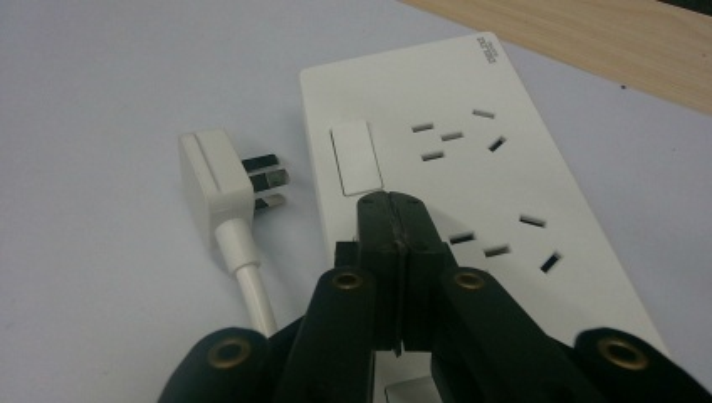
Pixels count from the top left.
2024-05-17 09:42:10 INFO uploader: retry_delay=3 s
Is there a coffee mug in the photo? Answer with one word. No
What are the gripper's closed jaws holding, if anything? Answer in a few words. Nothing that can be seen.
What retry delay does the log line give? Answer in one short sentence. The retry delay is 3 s.
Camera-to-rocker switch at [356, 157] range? 130 millimeters or so.
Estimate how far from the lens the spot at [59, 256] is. Close to 148 millimeters.
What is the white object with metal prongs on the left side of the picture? It is an electrical plug with a white cord.
